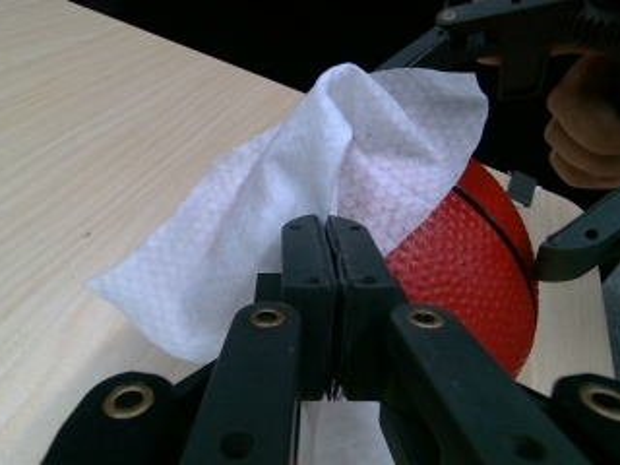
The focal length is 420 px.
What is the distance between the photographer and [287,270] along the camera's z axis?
83mm

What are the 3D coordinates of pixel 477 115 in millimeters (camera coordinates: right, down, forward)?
(47, -33, 120)

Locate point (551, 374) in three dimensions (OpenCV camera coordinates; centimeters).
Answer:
(13.3, 7.9, 23.9)

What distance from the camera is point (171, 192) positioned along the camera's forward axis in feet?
0.90

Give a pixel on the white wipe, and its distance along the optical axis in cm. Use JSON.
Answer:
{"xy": [303, 204], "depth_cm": 11.6}

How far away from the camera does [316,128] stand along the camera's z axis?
11.1 centimetres

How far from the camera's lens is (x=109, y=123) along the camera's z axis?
1.018 ft

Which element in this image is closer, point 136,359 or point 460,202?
point 460,202

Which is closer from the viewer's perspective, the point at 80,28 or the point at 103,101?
the point at 103,101

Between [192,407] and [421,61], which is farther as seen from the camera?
[421,61]

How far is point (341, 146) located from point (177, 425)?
7.5 cm

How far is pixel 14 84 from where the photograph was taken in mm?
319

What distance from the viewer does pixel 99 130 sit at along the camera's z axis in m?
0.30

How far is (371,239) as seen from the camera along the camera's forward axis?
3.77 inches

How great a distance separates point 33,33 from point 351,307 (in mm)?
453

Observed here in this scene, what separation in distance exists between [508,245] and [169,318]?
0.350ft

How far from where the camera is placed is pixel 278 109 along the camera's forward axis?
375 mm

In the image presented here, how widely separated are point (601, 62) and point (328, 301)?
0.18 meters
